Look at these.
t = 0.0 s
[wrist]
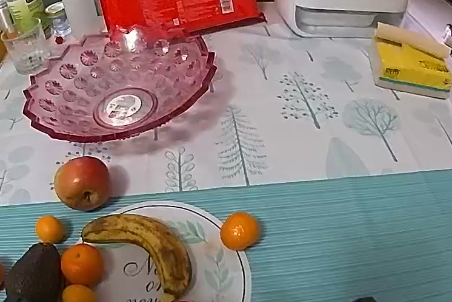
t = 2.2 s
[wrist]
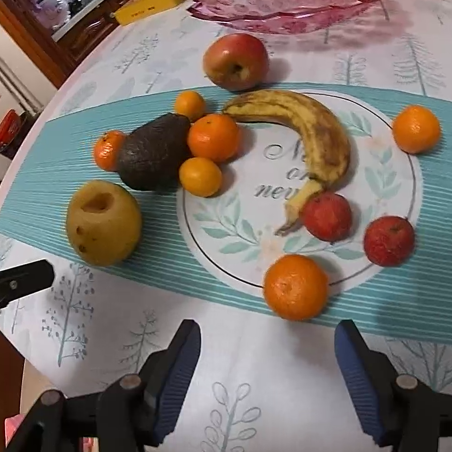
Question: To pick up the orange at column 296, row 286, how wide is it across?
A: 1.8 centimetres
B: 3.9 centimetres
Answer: B

